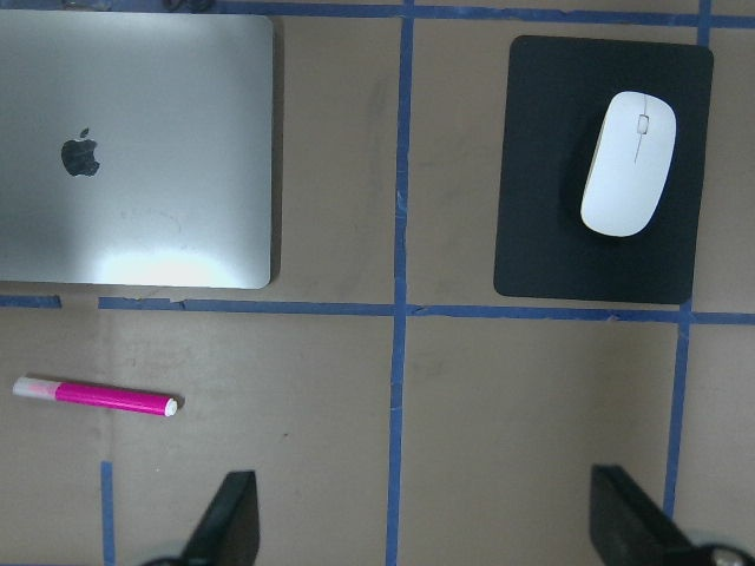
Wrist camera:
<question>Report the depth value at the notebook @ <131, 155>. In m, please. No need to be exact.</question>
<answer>roughly 0.44 meters</answer>
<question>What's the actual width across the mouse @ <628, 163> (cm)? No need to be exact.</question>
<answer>roughly 6 centimeters</answer>
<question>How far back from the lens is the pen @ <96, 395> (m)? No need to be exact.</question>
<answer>roughly 0.45 meters</answer>
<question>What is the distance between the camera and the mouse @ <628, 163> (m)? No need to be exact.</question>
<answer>roughly 0.42 meters</answer>
